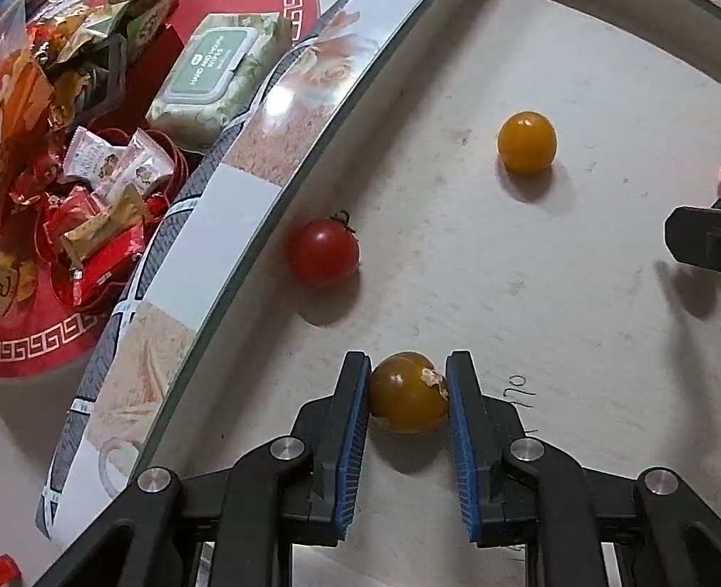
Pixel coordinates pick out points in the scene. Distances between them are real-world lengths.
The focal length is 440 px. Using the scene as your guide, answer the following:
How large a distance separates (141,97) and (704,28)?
1.505 feet

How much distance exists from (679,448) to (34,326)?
532 mm

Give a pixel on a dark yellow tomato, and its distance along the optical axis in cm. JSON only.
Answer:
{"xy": [408, 390], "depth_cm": 11.3}

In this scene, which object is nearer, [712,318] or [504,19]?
[712,318]

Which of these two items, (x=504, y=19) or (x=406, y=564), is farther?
(x=504, y=19)

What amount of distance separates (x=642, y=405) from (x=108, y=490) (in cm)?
19.7

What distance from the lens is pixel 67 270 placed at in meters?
0.341

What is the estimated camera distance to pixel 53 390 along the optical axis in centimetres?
39.4

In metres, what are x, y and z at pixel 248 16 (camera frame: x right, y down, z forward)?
(-0.118, -0.267, 0.363)

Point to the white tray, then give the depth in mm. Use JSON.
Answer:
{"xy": [618, 64], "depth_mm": 159}

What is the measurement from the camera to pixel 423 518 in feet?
0.410

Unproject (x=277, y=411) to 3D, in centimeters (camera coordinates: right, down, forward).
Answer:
(-2.7, 3.8, 13.8)

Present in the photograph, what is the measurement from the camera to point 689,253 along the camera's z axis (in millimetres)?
114

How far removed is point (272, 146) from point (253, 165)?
0.011m

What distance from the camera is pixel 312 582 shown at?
0.112 meters

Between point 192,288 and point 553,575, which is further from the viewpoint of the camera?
point 192,288

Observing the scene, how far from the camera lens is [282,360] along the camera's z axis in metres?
0.142

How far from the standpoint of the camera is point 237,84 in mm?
340

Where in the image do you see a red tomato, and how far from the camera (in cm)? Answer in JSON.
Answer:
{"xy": [322, 251], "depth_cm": 13.1}

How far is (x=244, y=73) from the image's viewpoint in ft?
1.127
